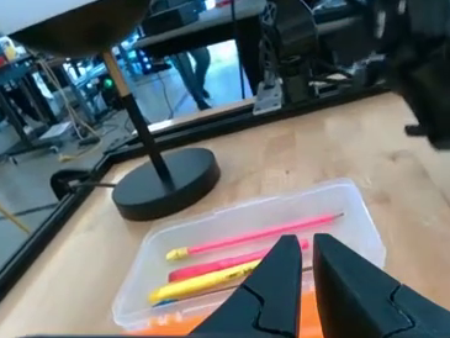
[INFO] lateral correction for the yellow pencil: Left.
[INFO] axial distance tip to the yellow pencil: 203 mm.
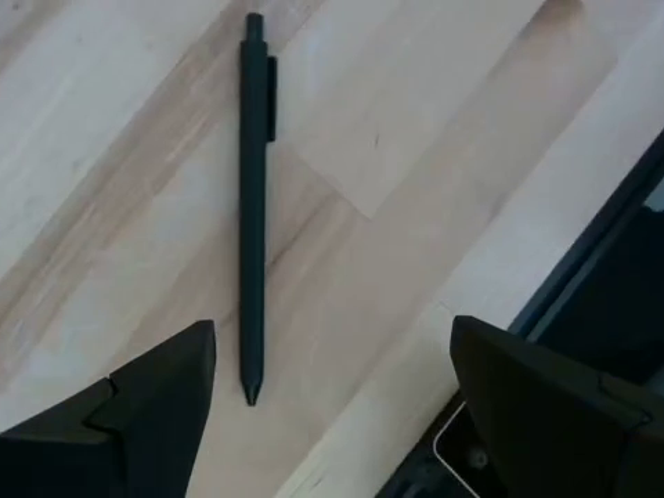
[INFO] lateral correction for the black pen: Left.
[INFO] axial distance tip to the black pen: 62 mm.
